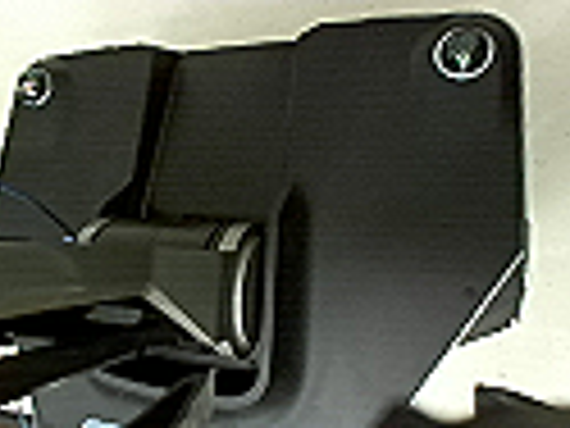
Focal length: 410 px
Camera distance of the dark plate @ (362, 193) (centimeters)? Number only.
40.6
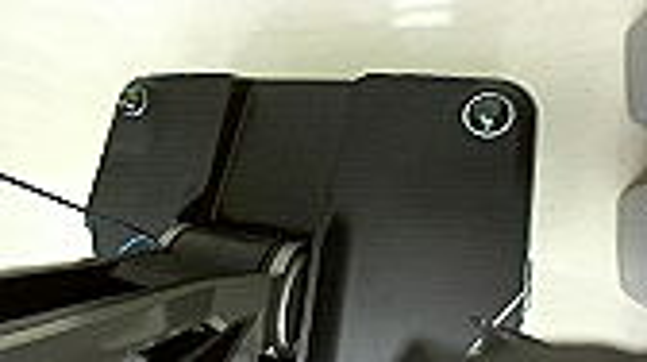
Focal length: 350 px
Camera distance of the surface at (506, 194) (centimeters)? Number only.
39.2
